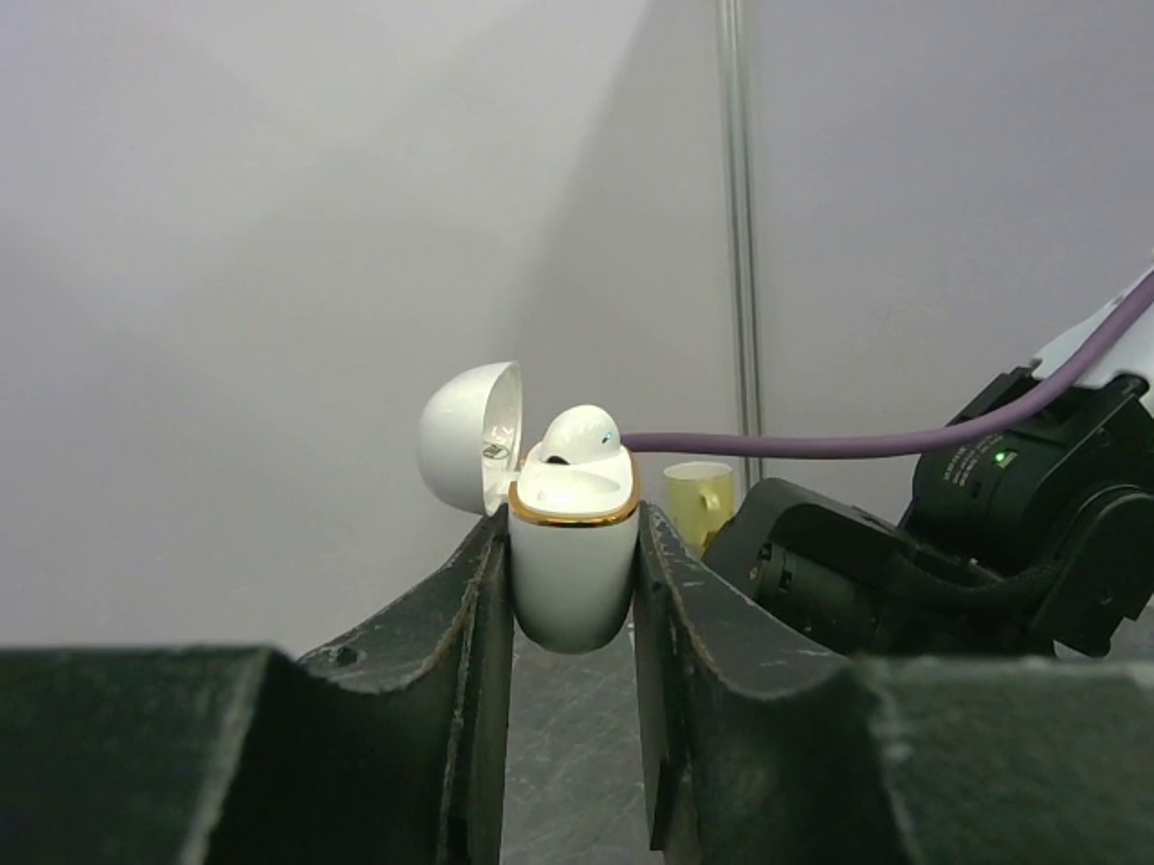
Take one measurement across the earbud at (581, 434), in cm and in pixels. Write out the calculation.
Actual size ~ 1.5 cm
Edges: (541, 441), (617, 428)
Size in the image = sqrt((617 - 541)**2 + (441 - 428)**2) = 77 px
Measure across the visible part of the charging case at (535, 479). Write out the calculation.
Actual size ~ 5.3 cm
Edges: (465, 373), (625, 615)
Size in the image = sqrt((625 - 465)**2 + (615 - 373)**2) = 290 px
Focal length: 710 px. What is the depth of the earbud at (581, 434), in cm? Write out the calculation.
Depth = focal length * actual size / size in the image = 710 * 1.5 / 77 = 13.8 cm
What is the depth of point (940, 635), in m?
0.230
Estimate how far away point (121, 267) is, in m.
0.585
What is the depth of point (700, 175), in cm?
97.2
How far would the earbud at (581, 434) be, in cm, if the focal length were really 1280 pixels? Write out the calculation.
Depth = focal length * actual size / size in the image = 1280 * 1.5 / 77 = 24.9 cm
